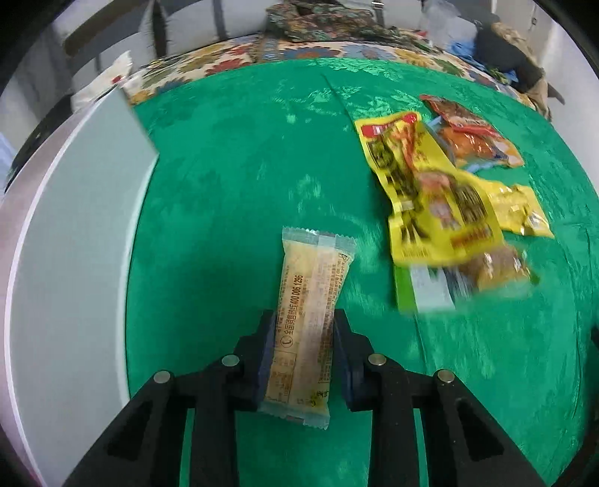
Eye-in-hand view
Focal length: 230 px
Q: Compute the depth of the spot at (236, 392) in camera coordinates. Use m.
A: Around 0.064 m
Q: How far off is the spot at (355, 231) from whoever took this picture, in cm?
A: Around 15.3 cm
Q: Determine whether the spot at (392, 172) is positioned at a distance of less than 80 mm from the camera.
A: No
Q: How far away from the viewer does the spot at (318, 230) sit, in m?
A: Around 0.155 m
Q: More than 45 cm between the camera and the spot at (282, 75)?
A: No
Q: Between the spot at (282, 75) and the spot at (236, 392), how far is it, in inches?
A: Around 14.1 in
